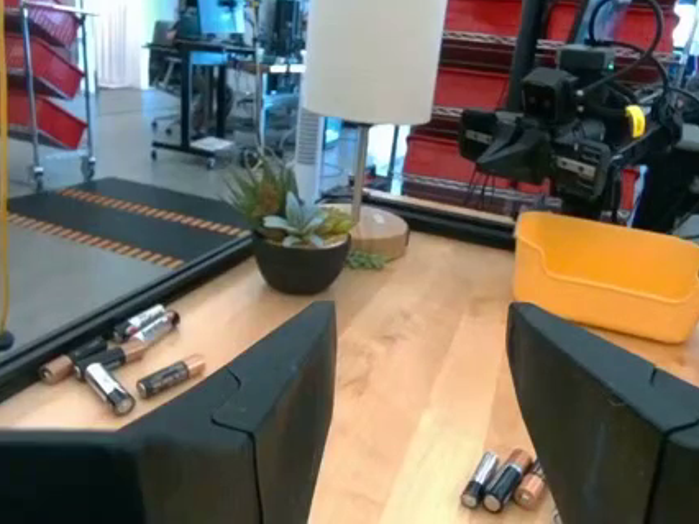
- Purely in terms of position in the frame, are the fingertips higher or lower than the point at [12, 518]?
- Higher.
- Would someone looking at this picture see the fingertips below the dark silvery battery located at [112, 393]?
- No.
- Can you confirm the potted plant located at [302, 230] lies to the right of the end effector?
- No.
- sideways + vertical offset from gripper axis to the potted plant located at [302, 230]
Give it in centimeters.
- 8.5 centimeters left; 11.1 centimeters down.
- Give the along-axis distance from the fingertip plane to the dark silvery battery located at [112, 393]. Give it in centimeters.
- 19.7 centimeters.
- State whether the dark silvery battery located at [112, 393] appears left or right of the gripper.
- Left.
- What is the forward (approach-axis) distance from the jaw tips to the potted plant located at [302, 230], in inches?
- 14.5 inches.
